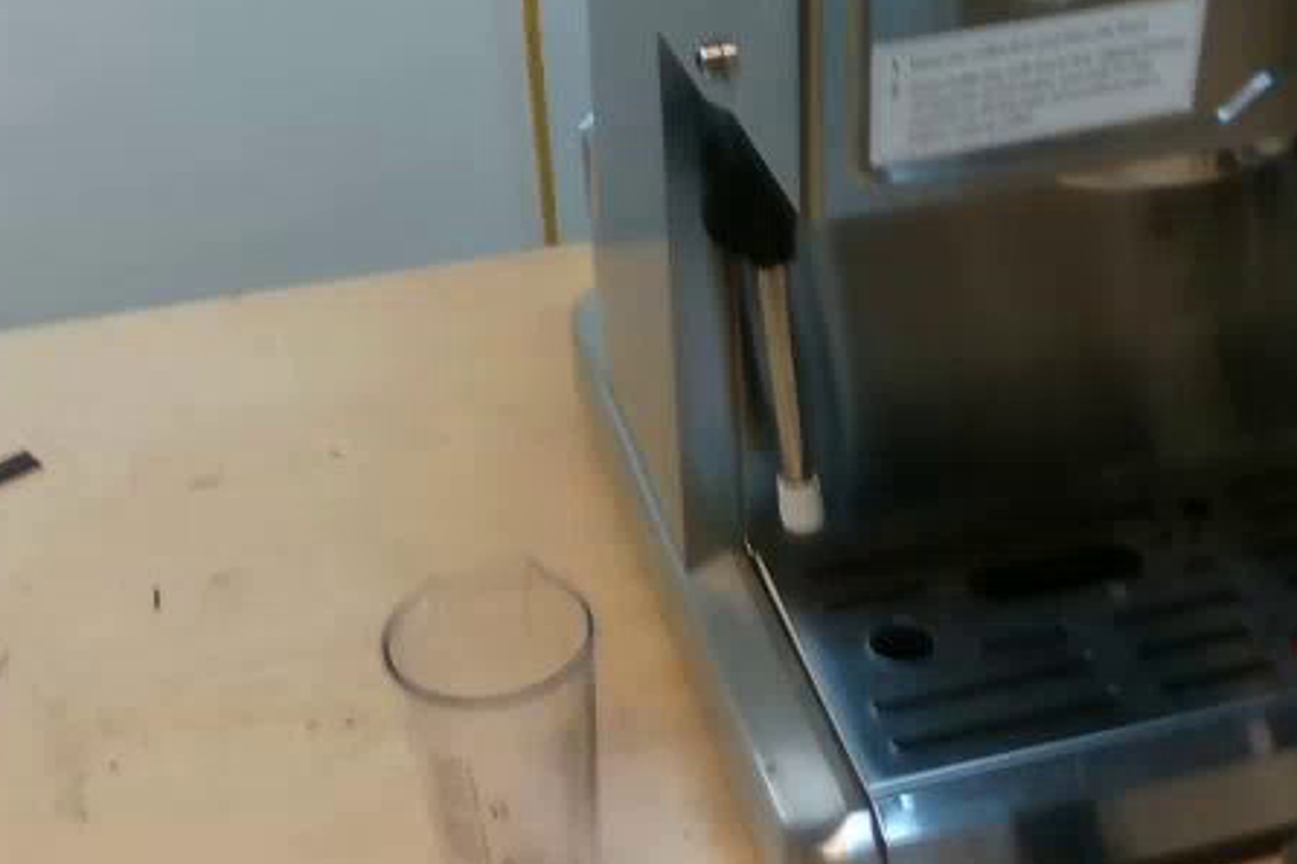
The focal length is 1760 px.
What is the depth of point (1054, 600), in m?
0.52
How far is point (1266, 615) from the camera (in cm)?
51.0
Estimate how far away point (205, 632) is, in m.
0.60
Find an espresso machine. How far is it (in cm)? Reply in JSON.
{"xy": [1086, 429], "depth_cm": 55.1}
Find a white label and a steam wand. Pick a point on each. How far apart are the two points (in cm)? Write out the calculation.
White label: pixel (1033, 80), depth ≈ 34.3 cm
Steam wand: pixel (780, 400), depth ≈ 48.5 cm
Offset in the image plane ≈ 6.5 cm
Depth offset = 48.5 − 34.3 = 14.2 cm
Distance = √(offset in the image plane² + depth offset²) = √(6.5² + 14.2²) = 15.6 cm
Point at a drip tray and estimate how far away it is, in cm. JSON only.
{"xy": [1173, 632], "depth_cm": 50.4}
